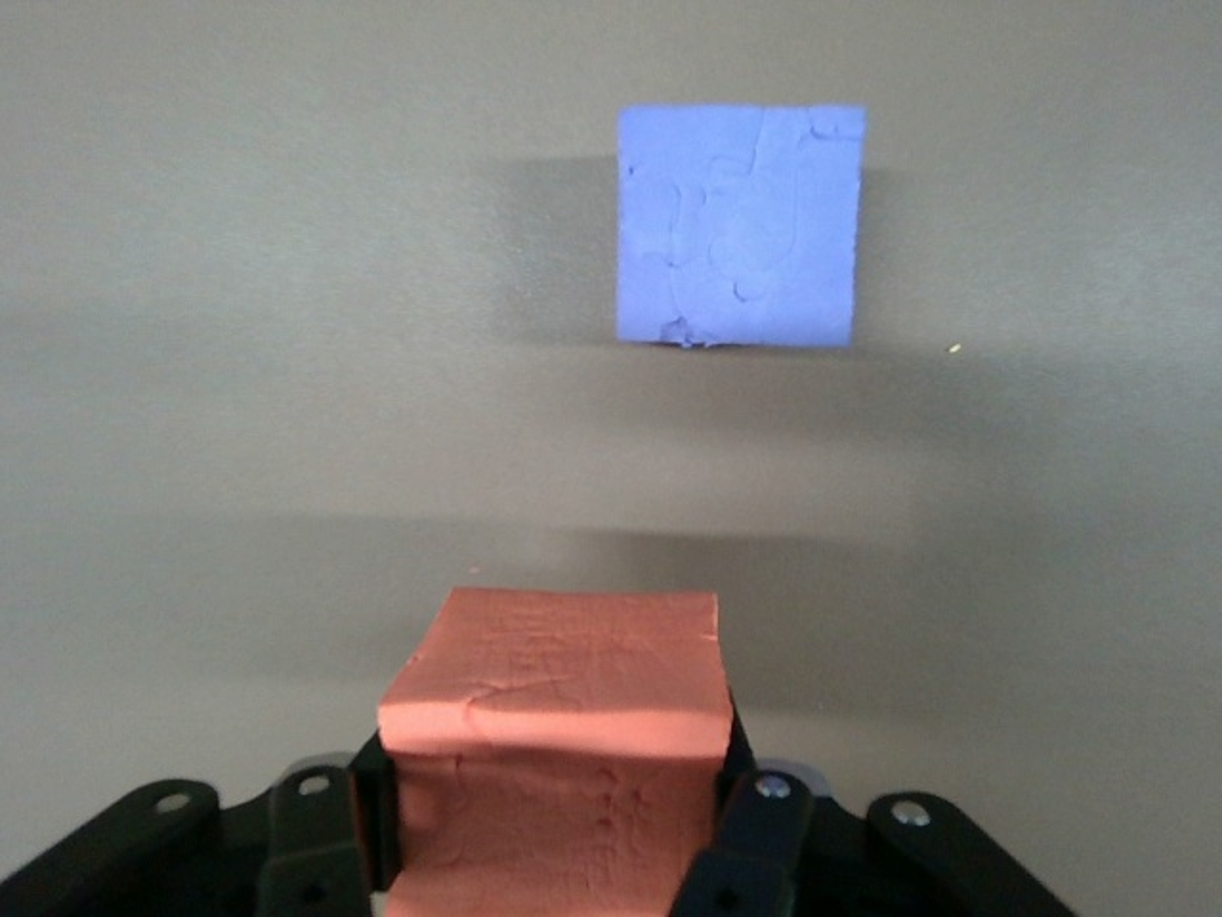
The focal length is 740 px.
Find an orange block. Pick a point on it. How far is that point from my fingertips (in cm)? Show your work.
Where the fingertips would meet: pixel (570, 746), depth ≈ 16.4 cm
Orange block: pixel (554, 725), depth ≈ 12.2 cm
Forward = object depth − fingertip depth = 12.2 − 16.4 = -4.2 cm
Right of the fingertips ≈ 0.0 cm
Down from the fingertips ≈ -2.0 cm
Straight-line distance = √(forward² + right² + down²) = √((-4.2)² + 0.0² + (-2.0)²) = 4.7 cm
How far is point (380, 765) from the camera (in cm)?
12.3
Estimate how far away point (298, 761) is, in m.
0.29
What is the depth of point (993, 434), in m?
0.25
